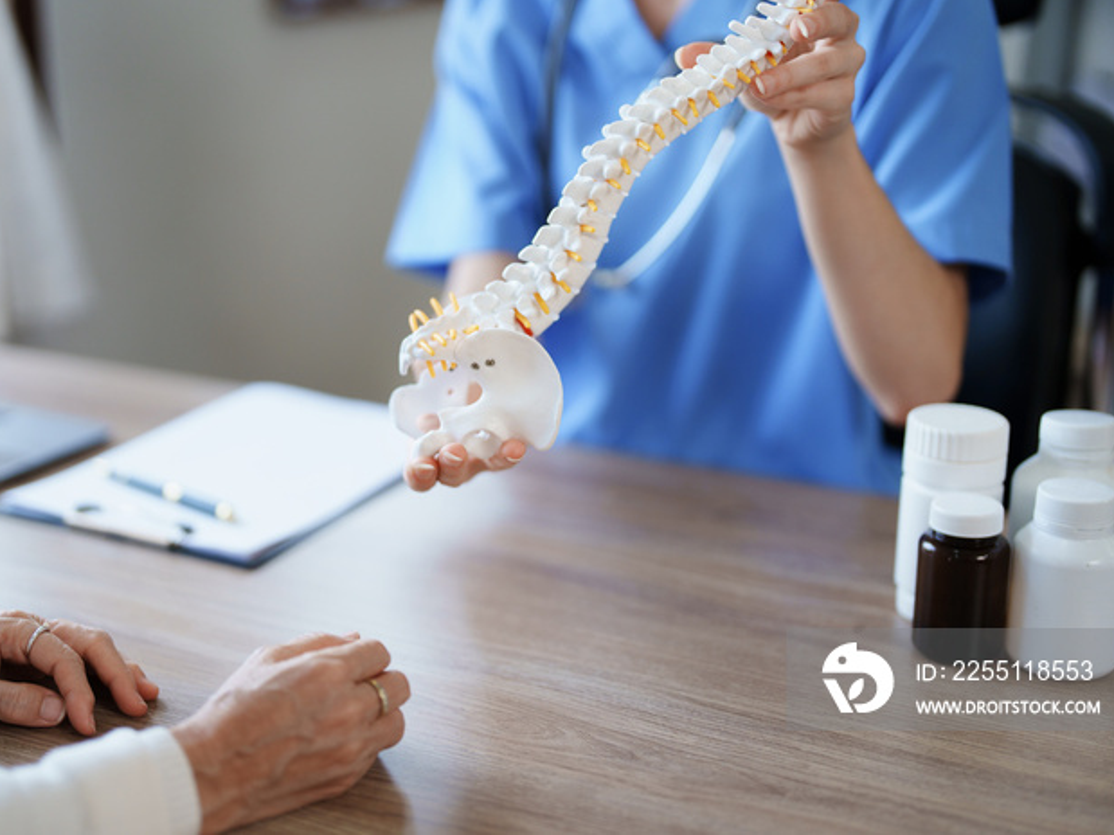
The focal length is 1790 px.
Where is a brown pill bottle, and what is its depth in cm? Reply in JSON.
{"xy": [961, 580], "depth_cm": 97.5}
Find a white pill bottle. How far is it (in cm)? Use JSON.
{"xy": [943, 470], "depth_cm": 99.7}
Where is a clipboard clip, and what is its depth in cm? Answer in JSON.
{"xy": [128, 526], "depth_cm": 116.0}
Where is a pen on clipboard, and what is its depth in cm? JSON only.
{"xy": [175, 493], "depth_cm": 119.8}
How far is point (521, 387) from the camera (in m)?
0.988
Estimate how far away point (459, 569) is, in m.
1.123
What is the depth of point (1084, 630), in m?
0.967
